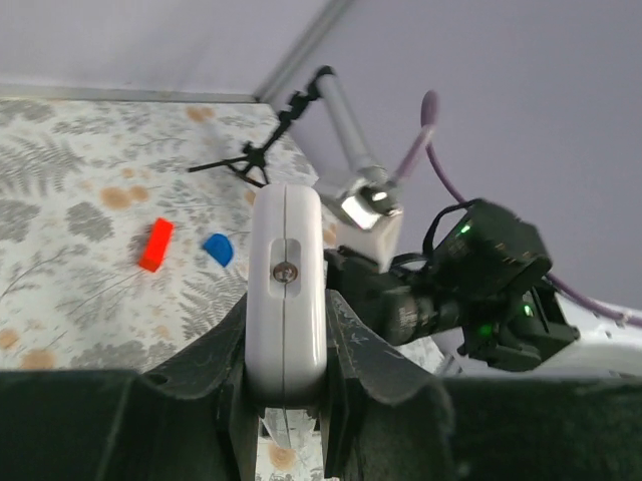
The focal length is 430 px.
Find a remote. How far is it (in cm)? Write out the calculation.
Position in the image: (284, 291)
Opposite edges: (285, 183), (285, 405)
Size in the image = 405 - 183 = 222 px
Actual size ≈ 5.2 cm
Depth = focal length * actual size / size in the image = 430 * 5.2 / 222 = 10.1 cm
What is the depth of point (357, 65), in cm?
91.0
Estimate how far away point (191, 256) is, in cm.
63.7
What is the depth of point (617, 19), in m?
0.658
